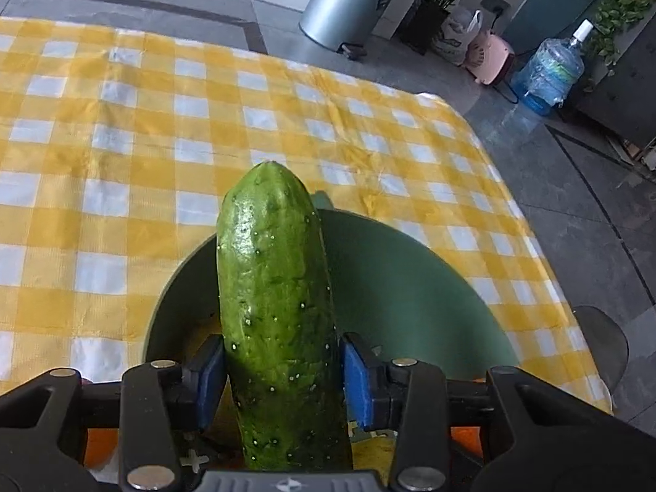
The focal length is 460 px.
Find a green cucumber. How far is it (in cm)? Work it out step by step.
Pixel: (273, 283)
Edges: (221, 327), (333, 312)
Apparent size = √((333 − 221)² + (327 − 312)²) = 113 px
Actual size ≈ 3.2 cm
Depth = focal length × actual size ÷ apparent size = 460 × 3.2 ÷ 113 = 13.0 cm
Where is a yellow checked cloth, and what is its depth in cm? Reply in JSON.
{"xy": [2, 191], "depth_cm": 25.2}
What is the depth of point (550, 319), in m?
0.40
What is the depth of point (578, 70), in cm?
190.0
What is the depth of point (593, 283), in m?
1.33
